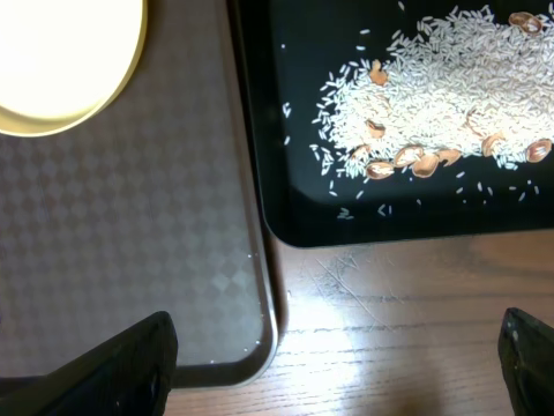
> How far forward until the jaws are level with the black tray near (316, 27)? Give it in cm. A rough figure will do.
21 centimeters
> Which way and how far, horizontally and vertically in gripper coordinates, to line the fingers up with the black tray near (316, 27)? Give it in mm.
left: 11 millimeters / up: 76 millimeters
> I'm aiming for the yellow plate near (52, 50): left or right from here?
left
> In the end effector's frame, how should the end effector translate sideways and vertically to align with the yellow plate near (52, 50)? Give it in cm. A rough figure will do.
left: 21 centimeters / up: 6 centimeters
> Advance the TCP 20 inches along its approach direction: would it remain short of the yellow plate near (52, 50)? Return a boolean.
false
